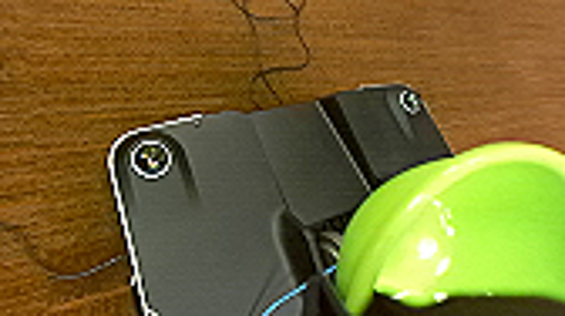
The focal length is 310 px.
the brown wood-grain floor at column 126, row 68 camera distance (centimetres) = 76.4
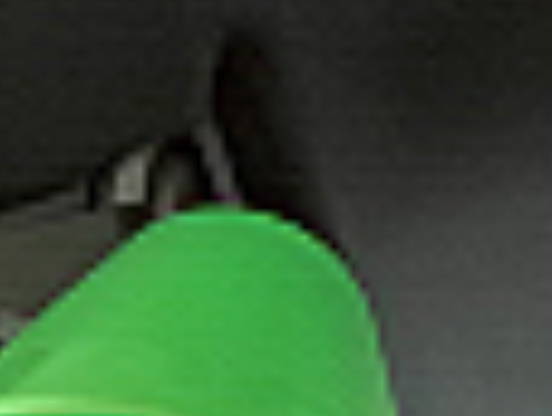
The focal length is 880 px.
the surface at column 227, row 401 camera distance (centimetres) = 11.5
